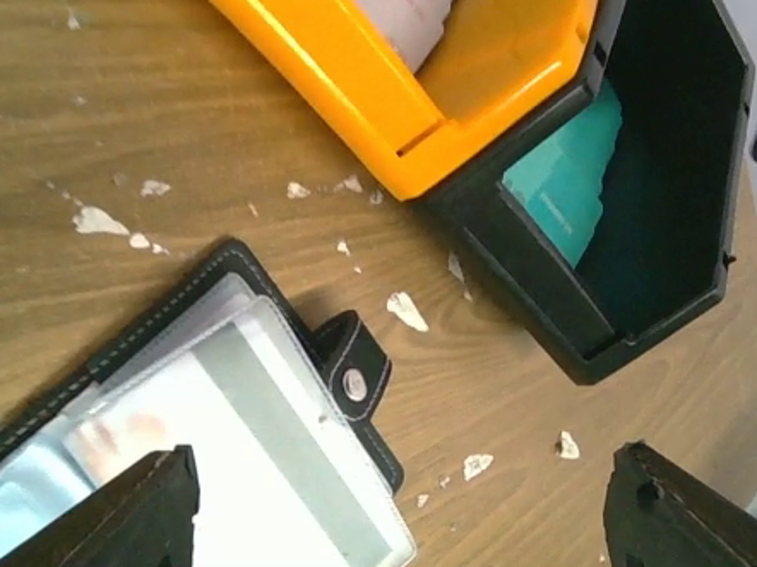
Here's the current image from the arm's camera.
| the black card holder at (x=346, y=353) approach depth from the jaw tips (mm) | 93 |
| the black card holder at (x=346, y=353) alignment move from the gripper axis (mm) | 15 to the left / 40 down |
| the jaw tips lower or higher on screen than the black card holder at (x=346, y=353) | lower |
